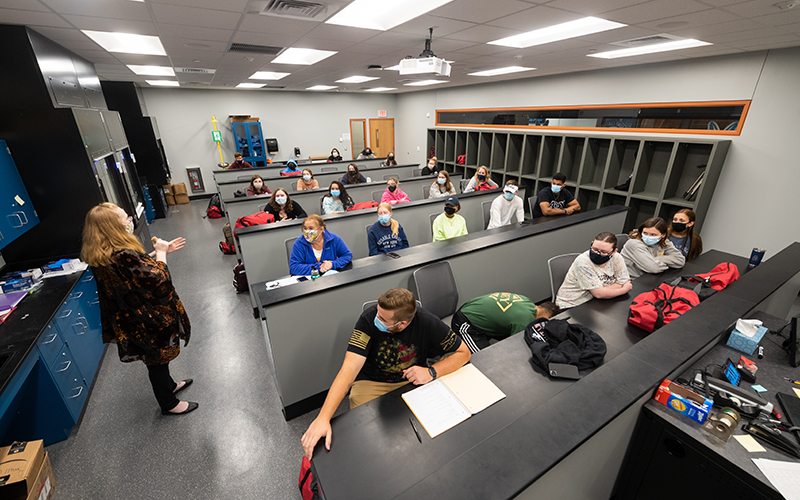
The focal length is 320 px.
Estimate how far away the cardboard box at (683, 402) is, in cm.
137.2
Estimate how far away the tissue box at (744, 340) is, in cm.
180.1
